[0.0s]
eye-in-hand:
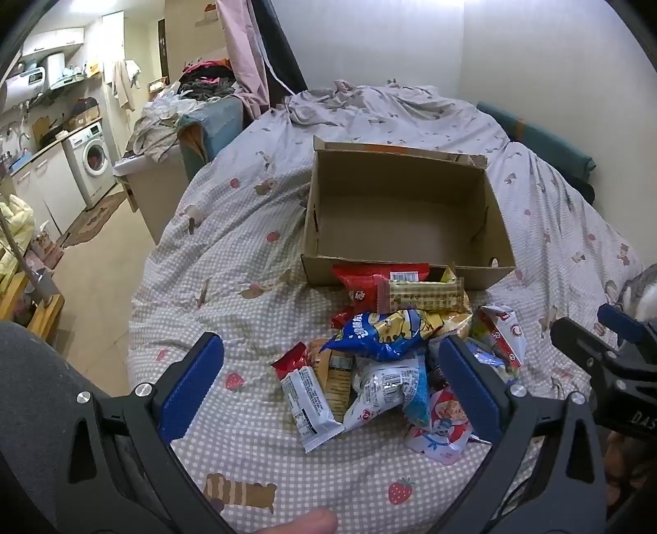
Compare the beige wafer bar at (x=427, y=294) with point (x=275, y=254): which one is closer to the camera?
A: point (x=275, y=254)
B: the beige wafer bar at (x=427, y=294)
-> B
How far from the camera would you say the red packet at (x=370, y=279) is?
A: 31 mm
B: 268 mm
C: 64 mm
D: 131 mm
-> B
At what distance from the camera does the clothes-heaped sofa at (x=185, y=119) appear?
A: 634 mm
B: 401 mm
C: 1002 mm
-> B
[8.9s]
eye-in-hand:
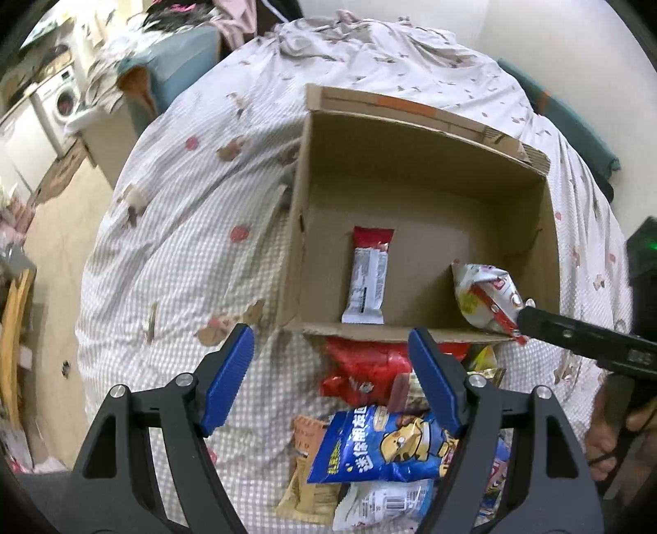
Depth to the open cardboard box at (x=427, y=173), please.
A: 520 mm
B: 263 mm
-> B
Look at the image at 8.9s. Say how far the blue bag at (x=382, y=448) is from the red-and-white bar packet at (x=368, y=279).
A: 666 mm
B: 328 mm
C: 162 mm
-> C
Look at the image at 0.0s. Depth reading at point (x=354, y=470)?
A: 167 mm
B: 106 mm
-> A
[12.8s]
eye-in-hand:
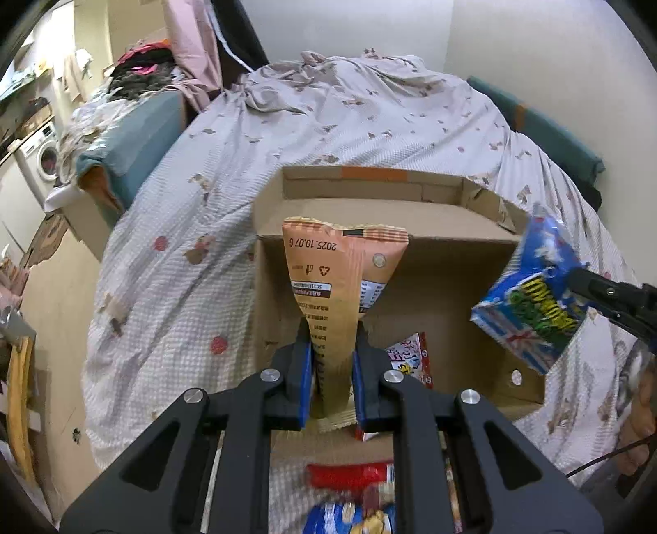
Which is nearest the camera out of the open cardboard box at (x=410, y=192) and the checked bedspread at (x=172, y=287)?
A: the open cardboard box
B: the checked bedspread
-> B
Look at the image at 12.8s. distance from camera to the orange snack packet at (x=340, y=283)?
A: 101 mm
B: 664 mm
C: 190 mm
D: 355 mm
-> A
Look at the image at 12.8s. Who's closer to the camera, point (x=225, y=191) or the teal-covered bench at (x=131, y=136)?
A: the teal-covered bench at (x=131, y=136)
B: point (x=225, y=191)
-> A
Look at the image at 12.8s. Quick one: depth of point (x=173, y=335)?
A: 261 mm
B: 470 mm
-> A
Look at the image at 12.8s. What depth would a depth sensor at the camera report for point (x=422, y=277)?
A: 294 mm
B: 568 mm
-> A
